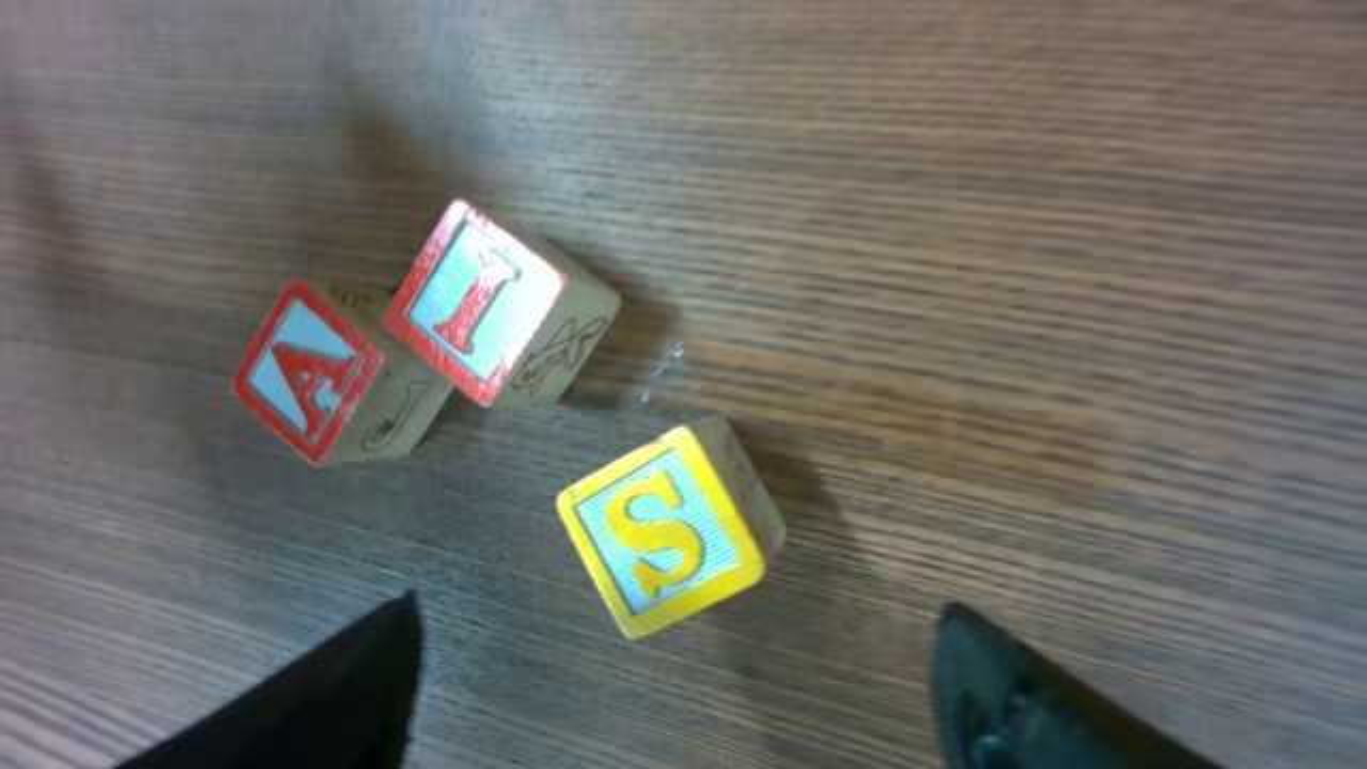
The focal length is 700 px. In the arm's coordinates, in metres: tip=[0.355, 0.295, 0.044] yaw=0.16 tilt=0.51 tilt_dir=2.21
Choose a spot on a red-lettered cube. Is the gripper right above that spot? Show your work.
Red-lettered cube: at (334, 383)
Spot straight below the gripper: (712, 589)
Gap right in the picture: about -0.078 m
Gap up in the picture: about 0.035 m
Picture right, in the arm's axes = (cos(yaw), sin(yaw)) = (cos(0.16), sin(0.16)) = (0.987, 0.159)
Picture up, in the arm's axes = (-sin(yaw), cos(yaw)) = (-0.159, 0.987)
Move = gap right * picture right + gap up * picture up = -0.078 * (0.987, 0.159) + 0.035 * (-0.159, 0.987) = (-0.083, 0.022) m
Target = tip + move = (0.355, 0.295) + (-0.083, 0.022) = (0.272, 0.317) m
Distance to move = sqrt((-0.083)^2 + 0.022^2) = 0.086 m
Lined up (within 0.02 m)? 0.086 >= 0.02, so no
